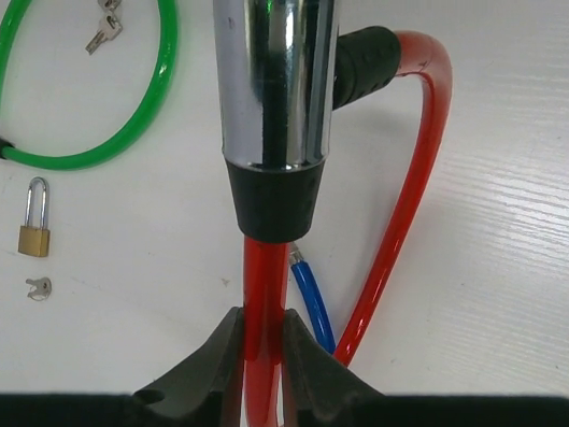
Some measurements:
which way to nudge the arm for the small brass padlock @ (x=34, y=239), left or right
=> left
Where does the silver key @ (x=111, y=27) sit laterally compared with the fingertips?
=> 12.8 cm to the left
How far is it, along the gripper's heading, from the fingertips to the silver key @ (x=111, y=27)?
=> 28.4 cm
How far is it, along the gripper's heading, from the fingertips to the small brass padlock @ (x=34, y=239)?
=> 18.3 cm
